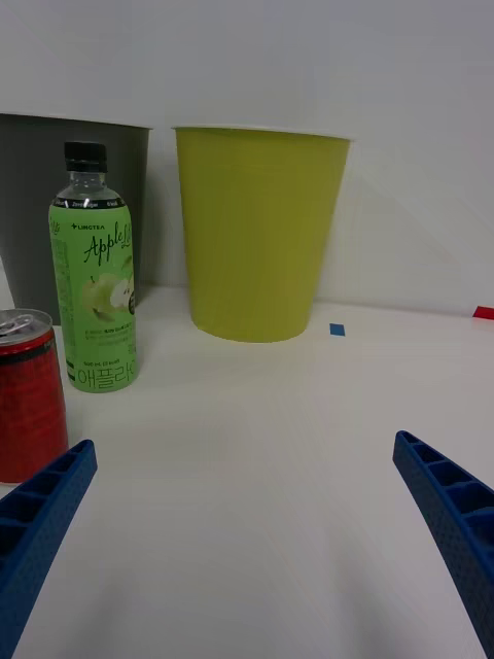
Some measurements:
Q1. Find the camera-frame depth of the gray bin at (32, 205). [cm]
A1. 42.1

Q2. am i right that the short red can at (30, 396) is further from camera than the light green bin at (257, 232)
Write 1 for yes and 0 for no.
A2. 0

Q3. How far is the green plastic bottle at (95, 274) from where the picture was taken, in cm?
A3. 31.5

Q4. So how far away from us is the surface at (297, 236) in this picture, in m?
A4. 0.434

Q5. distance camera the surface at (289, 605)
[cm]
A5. 20.4

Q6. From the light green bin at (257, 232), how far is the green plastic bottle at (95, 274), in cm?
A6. 17.7

